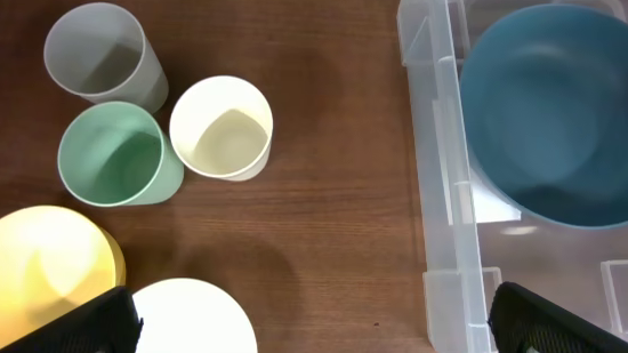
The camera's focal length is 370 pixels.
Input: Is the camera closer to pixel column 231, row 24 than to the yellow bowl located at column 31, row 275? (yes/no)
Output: no
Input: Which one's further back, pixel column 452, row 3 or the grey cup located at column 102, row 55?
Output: Depth comparison of pixel column 452, row 3 and the grey cup located at column 102, row 55: the farther is pixel column 452, row 3.
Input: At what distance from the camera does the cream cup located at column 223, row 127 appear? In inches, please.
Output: The depth of the cream cup located at column 223, row 127 is 13.8 inches.
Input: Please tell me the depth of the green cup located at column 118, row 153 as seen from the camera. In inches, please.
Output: The range from the camera to the green cup located at column 118, row 153 is 13.0 inches.
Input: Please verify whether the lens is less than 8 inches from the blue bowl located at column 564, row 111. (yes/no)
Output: no
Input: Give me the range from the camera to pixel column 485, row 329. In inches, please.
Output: The picture puts pixel column 485, row 329 at a depth of 8.0 inches.
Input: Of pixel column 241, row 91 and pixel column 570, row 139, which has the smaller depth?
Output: In the comparison between pixel column 241, row 91 and pixel column 570, row 139, the closer to the camera is pixel column 241, row 91.
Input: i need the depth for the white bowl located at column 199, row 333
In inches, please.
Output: Judging by eye, the white bowl located at column 199, row 333 is 12.8 inches from the camera.
